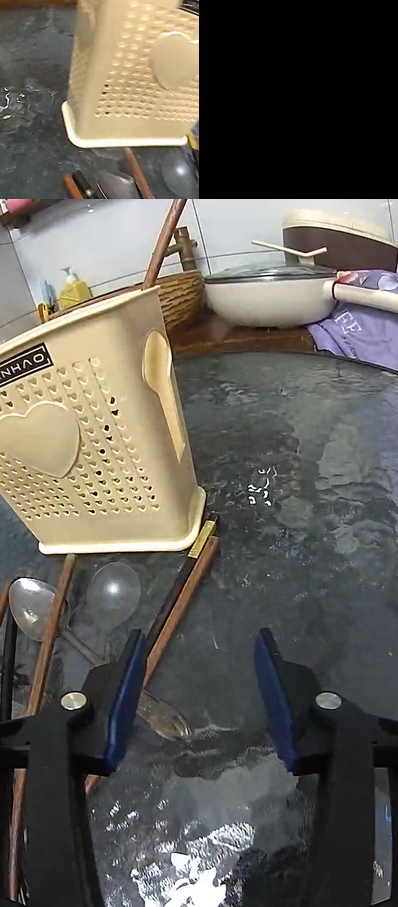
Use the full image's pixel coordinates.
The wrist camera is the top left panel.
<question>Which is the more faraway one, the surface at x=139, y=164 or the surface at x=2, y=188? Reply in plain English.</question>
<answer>As for the surface at x=139, y=164 and the surface at x=2, y=188, the farther away is the surface at x=139, y=164.</answer>
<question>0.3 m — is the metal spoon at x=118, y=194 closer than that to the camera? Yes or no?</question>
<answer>yes</answer>
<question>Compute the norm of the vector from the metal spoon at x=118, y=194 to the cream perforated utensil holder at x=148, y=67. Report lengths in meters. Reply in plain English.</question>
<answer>From the metal spoon at x=118, y=194 to the cream perforated utensil holder at x=148, y=67 it is 0.101 m.</answer>
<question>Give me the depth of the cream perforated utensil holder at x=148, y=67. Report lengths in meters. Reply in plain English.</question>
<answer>The cream perforated utensil holder at x=148, y=67 lies at roughly 0.164 m from the camera.</answer>
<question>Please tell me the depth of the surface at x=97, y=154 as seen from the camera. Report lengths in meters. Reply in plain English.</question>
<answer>The camera sees the surface at x=97, y=154 at a depth of 0.205 m.</answer>
